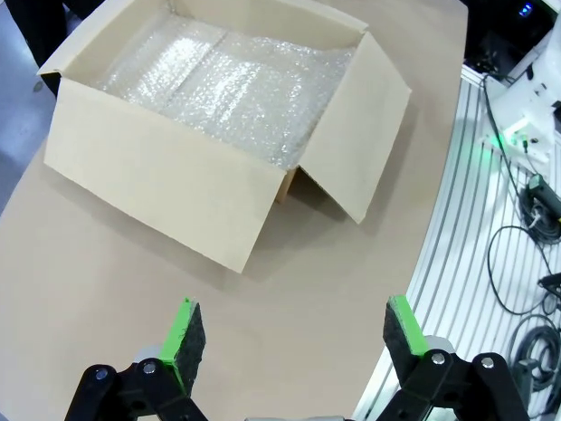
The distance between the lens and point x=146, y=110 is 343 mm.
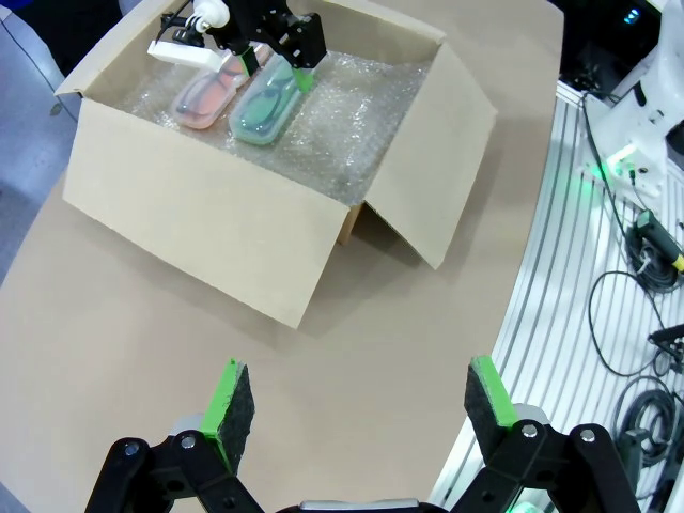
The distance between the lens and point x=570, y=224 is 631 mm.
